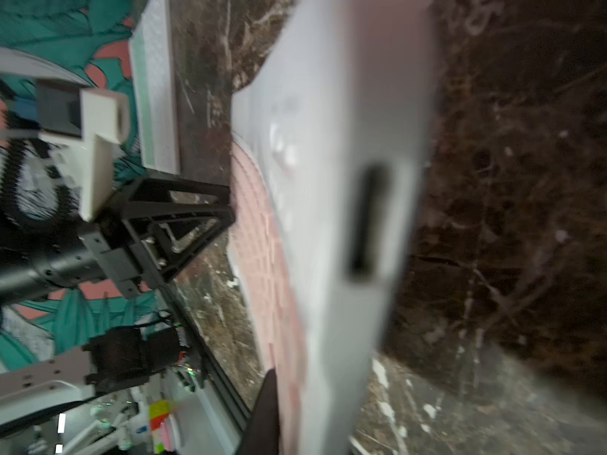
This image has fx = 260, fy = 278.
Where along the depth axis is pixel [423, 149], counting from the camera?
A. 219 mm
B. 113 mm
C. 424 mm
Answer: B
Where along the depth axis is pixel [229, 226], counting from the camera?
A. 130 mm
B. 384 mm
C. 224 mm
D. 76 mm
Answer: C
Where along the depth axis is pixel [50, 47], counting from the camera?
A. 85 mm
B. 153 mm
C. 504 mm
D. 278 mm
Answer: C
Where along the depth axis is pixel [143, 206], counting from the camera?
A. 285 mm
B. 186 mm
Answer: B
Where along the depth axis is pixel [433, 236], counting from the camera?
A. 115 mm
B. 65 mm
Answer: A
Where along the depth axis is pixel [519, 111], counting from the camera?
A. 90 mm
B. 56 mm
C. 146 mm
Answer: A
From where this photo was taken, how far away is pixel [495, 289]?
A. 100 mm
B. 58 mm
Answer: A
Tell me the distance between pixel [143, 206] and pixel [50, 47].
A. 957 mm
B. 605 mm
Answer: B
